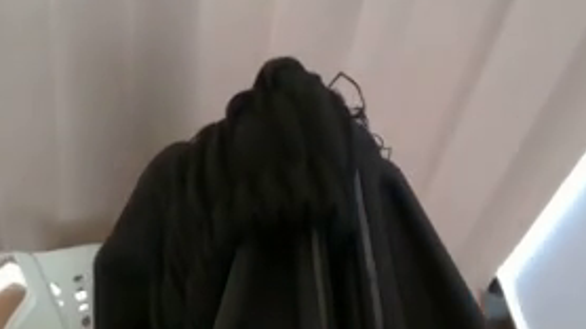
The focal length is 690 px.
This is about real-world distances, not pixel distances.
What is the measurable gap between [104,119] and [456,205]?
2.058 feet

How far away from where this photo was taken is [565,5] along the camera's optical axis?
35.72 inches

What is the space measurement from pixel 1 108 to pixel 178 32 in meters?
0.29

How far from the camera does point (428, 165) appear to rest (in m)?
1.13

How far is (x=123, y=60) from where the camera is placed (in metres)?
0.90

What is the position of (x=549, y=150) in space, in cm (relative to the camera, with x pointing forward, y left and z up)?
(113.2, -41.6, 2.1)

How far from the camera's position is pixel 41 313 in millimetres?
914

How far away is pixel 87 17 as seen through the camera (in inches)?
32.59

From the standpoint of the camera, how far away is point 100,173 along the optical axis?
1.03 meters

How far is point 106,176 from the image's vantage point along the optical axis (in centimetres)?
104.6

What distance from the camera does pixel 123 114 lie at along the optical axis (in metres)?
0.97

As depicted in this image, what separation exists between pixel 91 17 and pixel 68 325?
1.454 feet

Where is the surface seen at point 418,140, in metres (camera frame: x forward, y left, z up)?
(1.076, -0.193, 0.036)

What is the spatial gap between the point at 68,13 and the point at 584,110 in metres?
0.76

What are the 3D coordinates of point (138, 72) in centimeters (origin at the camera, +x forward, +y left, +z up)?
(92.0, 20.6, 12.1)

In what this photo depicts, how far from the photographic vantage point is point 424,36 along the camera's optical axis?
3.006 feet

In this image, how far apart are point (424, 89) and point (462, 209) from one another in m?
0.33

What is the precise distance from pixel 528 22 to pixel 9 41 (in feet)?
2.18
